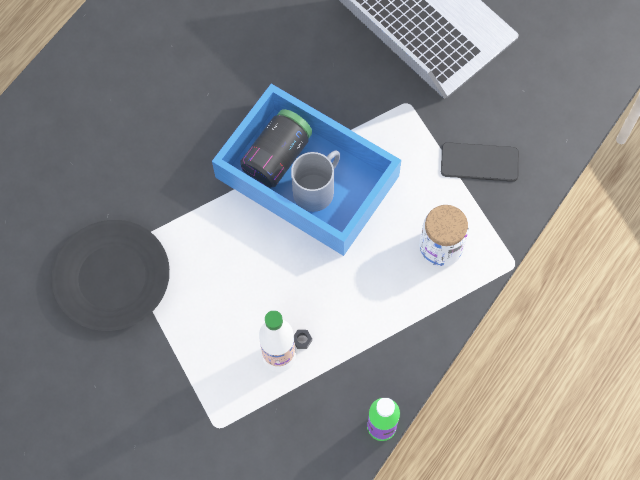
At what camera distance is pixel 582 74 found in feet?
7.700

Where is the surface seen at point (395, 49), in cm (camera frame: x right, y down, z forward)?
(14.9, -37.6, 228.5)

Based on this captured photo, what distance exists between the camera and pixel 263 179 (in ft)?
7.266

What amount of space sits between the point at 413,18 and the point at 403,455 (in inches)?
44.88

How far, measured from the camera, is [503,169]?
226.2 centimetres

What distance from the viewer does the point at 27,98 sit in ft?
7.670

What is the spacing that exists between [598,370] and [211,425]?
129.5 centimetres

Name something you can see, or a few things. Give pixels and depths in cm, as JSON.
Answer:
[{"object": "jar", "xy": [276, 148], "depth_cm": 219.8}, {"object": "mug", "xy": [314, 180], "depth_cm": 225.8}]

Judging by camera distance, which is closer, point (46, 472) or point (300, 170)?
point (46, 472)

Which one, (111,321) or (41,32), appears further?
(41,32)

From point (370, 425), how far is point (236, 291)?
0.372 m

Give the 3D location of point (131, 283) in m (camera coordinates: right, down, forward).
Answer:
(-0.356, 0.082, 2.187)

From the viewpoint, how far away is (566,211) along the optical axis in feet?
10.390

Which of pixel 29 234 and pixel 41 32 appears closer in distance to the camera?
pixel 29 234

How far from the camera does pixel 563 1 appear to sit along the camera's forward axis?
2410 mm

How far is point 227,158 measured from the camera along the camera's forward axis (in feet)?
7.310

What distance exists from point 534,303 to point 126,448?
1.368 meters

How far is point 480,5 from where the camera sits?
94.27 inches
